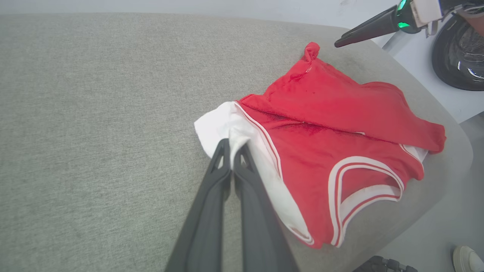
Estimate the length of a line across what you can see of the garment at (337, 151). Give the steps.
Actual size ~ 23.5 cm
Opposite edges: (268, 87), (389, 199)
Size in pixels = sqrt((389 - 268)**2 + (199 - 87)**2) = 165 px
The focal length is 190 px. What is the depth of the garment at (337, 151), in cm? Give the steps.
Depth = focal length * actual size / size in pixels = 190 * 23.5 / 165 = 27.1 cm
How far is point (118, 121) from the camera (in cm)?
20.3
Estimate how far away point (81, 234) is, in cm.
14.9
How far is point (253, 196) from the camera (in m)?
0.068
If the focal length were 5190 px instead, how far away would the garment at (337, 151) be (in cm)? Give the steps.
Depth = focal length * actual size / size in pixels = 5190 * 23.5 / 165 = 739.2 cm
